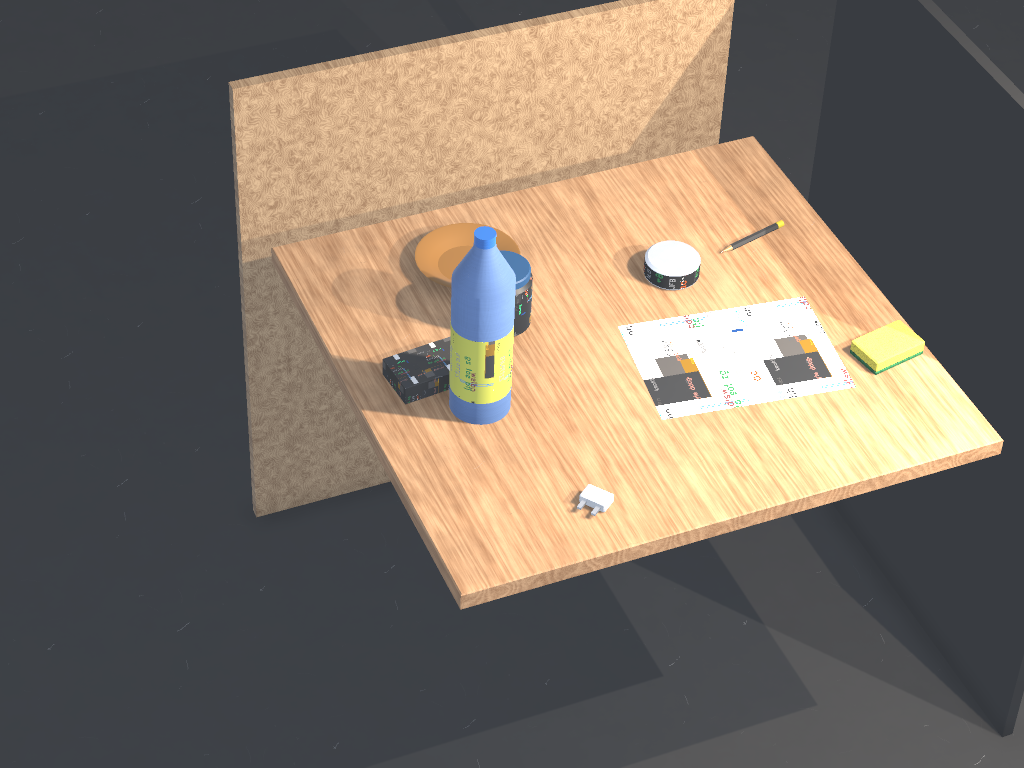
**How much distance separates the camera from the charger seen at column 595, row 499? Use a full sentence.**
The charger seen at column 595, row 499 lies at roughly 3.26 m from the camera.

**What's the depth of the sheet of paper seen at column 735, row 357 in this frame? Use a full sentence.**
The depth of the sheet of paper seen at column 735, row 357 is 3.51 m.

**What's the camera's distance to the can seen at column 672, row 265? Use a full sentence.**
The can seen at column 672, row 265 sits 3.61 m from the camera.

